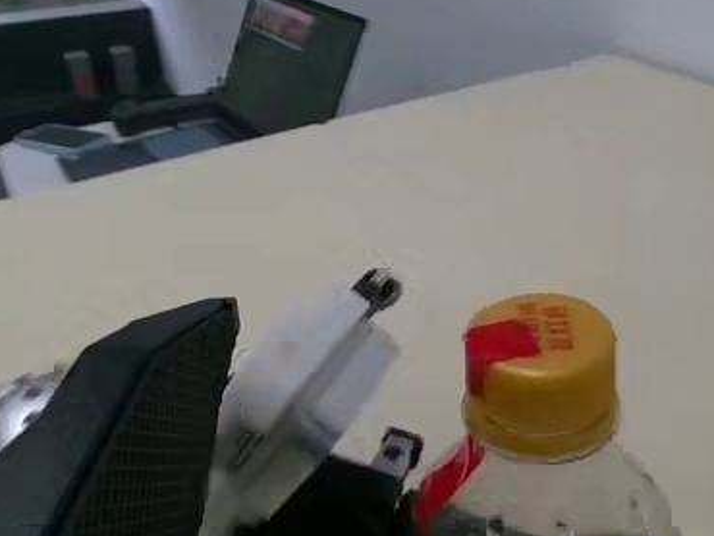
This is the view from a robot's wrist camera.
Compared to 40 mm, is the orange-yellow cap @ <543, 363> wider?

no

